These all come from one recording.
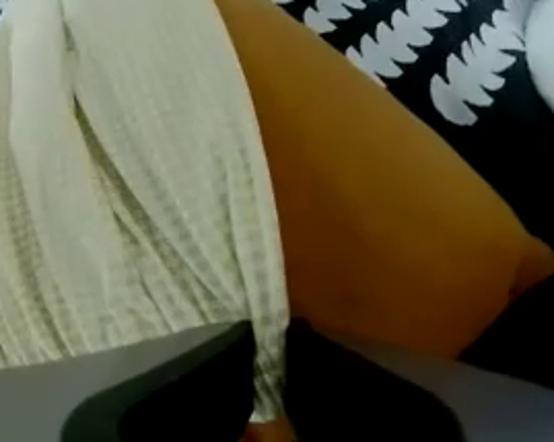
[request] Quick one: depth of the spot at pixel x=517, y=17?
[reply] It's roughly 17.9 cm from the lens.
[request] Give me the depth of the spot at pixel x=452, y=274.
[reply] Somewhere near 14.3 cm.
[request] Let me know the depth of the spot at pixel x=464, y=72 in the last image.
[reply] That's 19.7 cm.
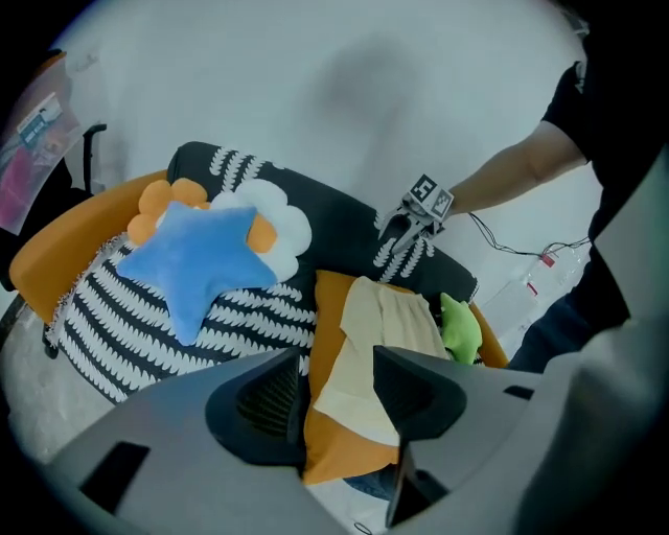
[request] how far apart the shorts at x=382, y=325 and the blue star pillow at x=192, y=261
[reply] It's about 40.4 cm.
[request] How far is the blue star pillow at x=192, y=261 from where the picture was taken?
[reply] Estimated at 23.2 cm.
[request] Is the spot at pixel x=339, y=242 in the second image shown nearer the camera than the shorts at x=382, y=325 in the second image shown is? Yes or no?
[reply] No.
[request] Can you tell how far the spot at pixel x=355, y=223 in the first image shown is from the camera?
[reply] Depth: 14.9 cm.
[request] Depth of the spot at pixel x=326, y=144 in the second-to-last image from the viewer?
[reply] 15.1 cm or so.
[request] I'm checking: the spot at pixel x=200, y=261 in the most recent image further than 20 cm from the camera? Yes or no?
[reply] Yes.
